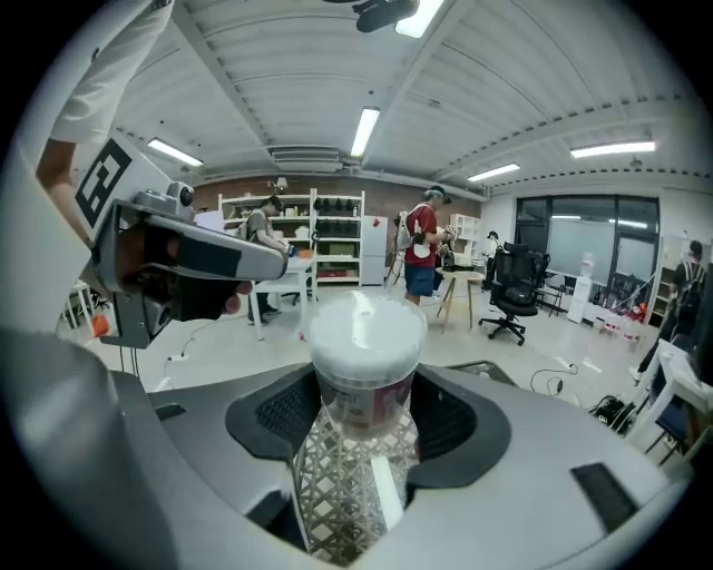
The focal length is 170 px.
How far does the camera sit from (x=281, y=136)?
2.222 m

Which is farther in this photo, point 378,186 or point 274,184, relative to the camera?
point 378,186

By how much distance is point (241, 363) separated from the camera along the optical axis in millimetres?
1197

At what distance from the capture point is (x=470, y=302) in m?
1.881

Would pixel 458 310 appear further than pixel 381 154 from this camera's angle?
No

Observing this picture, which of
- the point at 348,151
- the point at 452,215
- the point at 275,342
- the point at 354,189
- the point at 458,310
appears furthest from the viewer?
the point at 452,215

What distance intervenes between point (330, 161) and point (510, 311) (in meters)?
3.781

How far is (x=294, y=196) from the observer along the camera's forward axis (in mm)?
2912

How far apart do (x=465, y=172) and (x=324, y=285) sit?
165.72 inches

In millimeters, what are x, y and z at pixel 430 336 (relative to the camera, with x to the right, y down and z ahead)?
(760, 611, 1801)

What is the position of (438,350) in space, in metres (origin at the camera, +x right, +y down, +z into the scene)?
(0.750, 0.675, 1.555)

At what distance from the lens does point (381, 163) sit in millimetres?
3402

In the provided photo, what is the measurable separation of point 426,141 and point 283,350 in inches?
149.56

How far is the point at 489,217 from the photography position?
13.330 ft

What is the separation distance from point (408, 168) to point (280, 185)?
2.976m

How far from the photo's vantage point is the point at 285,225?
3.437m

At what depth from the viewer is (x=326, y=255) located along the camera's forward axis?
3490 millimetres

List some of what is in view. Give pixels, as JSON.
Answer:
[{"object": "white lid", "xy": [364, 322]}]
